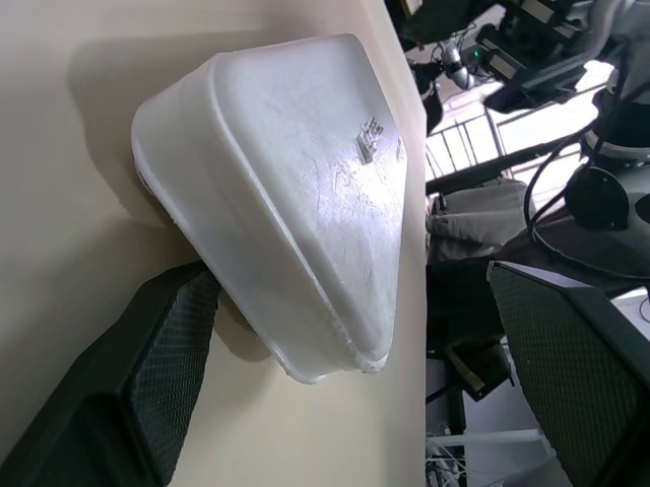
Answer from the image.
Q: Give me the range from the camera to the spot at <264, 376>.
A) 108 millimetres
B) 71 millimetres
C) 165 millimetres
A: A)
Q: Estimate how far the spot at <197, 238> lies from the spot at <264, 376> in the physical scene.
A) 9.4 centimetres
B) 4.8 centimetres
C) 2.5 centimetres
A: B)
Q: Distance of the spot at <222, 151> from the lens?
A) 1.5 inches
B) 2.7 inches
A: B)
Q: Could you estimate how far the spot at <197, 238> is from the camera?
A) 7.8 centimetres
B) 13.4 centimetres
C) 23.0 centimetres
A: A)
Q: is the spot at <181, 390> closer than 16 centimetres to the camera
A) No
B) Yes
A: B)
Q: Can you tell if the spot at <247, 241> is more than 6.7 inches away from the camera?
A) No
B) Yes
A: A)
